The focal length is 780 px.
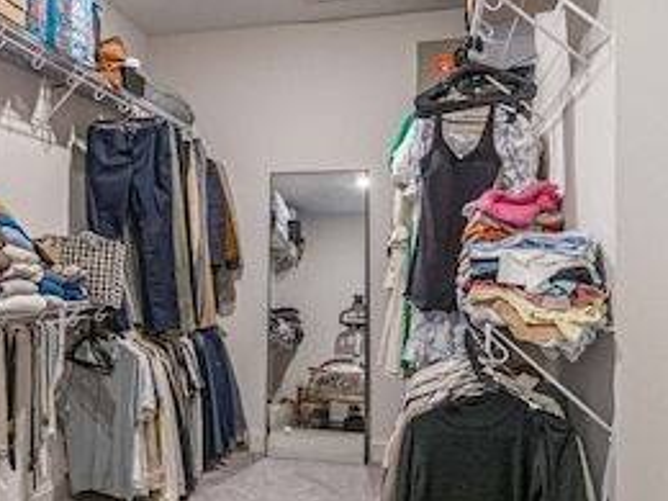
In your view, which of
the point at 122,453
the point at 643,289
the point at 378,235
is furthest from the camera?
the point at 378,235

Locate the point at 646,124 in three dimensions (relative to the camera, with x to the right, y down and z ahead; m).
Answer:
(0.70, -0.29, 2.07)

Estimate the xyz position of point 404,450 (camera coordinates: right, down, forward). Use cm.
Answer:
(17, 53, 215)

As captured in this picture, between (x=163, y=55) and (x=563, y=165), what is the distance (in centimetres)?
303

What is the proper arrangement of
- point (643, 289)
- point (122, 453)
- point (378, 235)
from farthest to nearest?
point (378, 235) > point (122, 453) > point (643, 289)

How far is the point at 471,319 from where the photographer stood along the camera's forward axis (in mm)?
2422

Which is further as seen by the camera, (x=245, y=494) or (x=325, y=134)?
(x=325, y=134)

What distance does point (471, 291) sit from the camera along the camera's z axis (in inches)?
87.3

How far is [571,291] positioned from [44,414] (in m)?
1.98

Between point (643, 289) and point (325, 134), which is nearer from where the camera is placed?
point (643, 289)

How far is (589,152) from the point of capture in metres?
2.33

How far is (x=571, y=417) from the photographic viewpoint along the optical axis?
253 centimetres

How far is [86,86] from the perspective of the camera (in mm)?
3330

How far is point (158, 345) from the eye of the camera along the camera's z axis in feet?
12.2

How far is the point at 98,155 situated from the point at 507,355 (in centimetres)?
211

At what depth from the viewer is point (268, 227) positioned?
15.8 feet

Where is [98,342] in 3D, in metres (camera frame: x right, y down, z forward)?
(-1.08, 0.42, 3.43)

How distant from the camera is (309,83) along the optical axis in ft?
15.7

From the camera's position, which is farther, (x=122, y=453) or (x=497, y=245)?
(x=122, y=453)

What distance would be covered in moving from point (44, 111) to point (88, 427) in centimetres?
146

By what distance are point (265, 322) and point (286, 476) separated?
0.96 metres

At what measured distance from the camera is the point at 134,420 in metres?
3.38

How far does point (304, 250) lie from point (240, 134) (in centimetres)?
81
